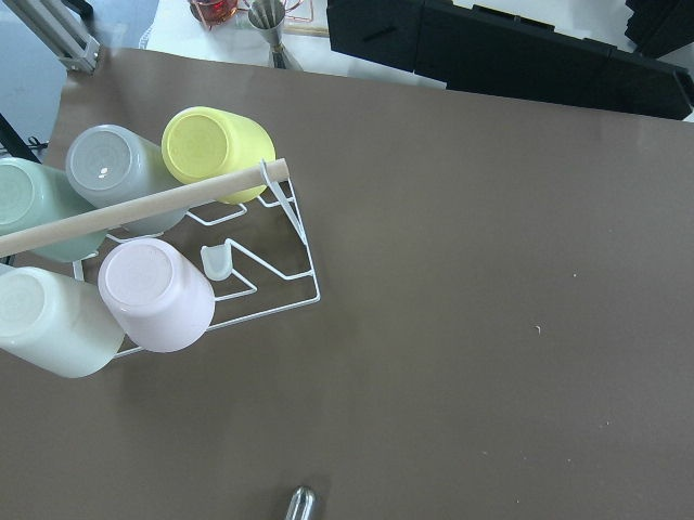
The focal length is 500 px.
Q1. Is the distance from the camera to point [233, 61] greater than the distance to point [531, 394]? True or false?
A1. true

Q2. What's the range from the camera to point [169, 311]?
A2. Close to 345 millimetres.

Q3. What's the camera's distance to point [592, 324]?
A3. Looks like 473 millimetres.

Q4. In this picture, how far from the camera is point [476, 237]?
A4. The camera is 496 millimetres from point [476, 237].

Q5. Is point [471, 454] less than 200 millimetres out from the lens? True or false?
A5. false

